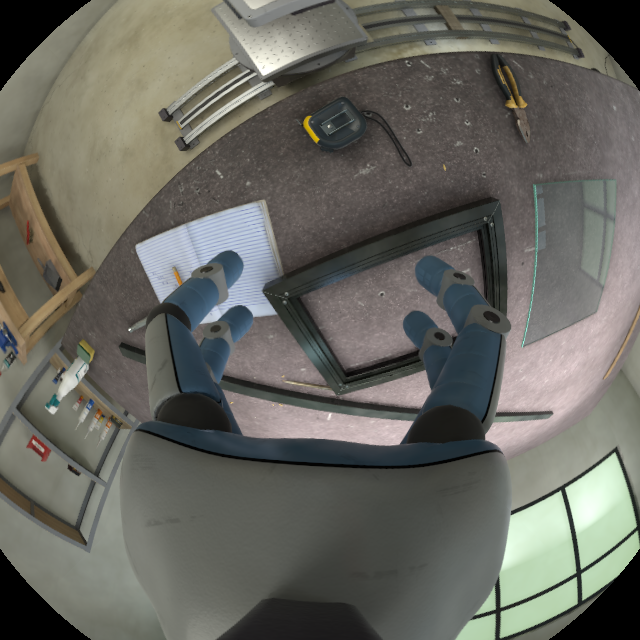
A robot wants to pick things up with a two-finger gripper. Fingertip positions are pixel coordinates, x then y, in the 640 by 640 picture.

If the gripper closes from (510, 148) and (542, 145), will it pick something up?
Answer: No

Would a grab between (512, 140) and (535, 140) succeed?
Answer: No

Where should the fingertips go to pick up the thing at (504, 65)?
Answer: [[491, 91], [525, 92]]

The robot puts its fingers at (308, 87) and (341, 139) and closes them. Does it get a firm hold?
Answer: No

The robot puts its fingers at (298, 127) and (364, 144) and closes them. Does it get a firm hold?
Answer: Yes

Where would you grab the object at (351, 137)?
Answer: [[307, 146], [365, 111]]

